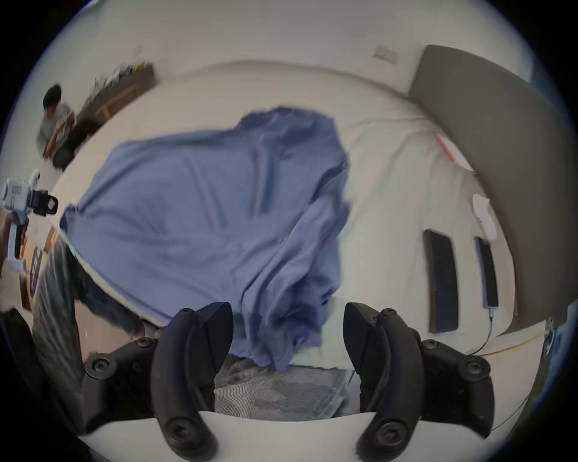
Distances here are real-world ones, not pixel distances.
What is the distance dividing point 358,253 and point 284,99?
50.9 cm

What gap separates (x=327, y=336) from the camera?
15.9 centimetres

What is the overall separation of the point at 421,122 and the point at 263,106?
0.659 meters

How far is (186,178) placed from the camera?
0.244 meters

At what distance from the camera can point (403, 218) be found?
237mm

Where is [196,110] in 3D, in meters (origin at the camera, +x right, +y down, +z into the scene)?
(-0.300, -0.390, 0.408)

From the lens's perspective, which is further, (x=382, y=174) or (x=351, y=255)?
(x=382, y=174)

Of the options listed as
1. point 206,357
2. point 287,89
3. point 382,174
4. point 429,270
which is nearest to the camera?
point 206,357

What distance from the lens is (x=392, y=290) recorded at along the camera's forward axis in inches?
7.27

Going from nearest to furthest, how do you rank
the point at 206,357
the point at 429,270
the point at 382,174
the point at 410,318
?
the point at 206,357 → the point at 410,318 → the point at 429,270 → the point at 382,174

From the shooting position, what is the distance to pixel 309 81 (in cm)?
59.0

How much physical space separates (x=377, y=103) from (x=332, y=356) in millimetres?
830

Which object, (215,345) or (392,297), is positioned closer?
(215,345)

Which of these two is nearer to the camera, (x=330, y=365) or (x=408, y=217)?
(x=330, y=365)

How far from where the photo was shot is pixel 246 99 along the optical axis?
435 millimetres

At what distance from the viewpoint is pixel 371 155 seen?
306mm

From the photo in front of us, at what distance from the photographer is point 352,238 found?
0.216 m

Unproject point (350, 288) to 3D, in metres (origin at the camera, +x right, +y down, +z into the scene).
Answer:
(0.072, 0.067, 0.186)

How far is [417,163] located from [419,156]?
0.150ft

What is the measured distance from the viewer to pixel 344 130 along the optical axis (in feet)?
1.138

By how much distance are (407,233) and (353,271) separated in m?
0.117

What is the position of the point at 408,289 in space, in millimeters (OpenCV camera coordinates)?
(161, 78, 185)

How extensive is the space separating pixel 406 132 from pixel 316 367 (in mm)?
631
